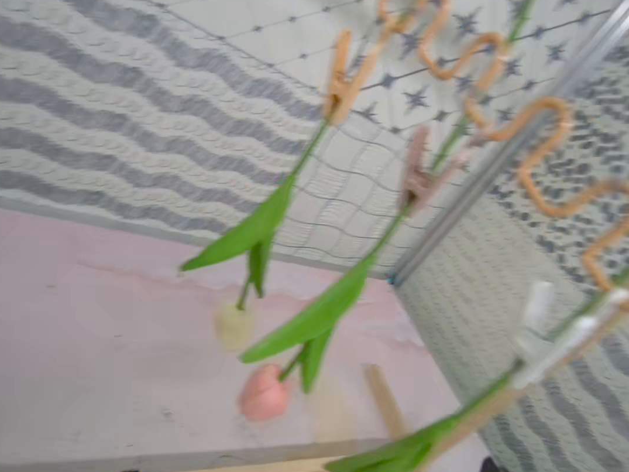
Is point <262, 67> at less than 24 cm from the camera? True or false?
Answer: false
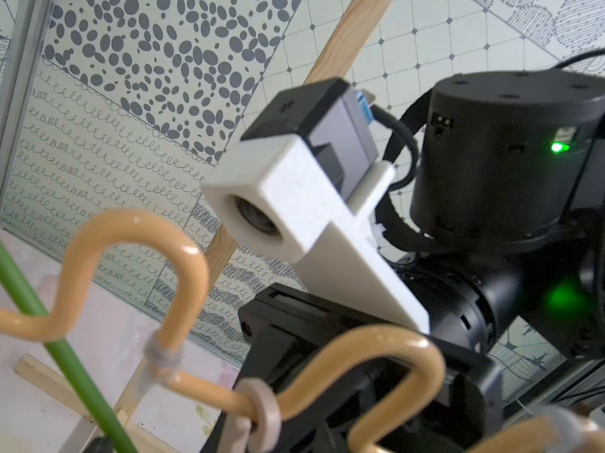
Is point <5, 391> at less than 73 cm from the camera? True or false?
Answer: true
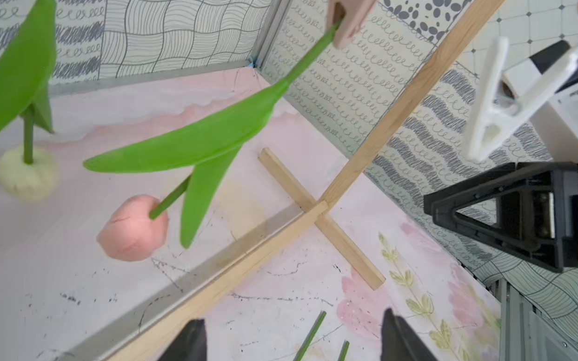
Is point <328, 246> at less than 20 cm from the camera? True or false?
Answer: false
